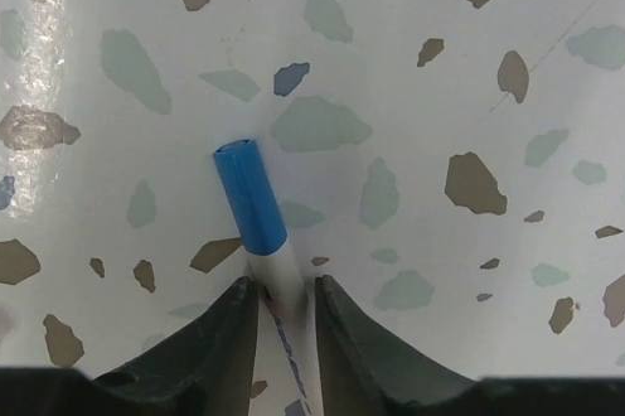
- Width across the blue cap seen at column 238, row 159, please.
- 1.2 cm
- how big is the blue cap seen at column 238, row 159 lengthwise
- 3.3 cm
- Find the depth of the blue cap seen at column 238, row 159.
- 13.0 cm
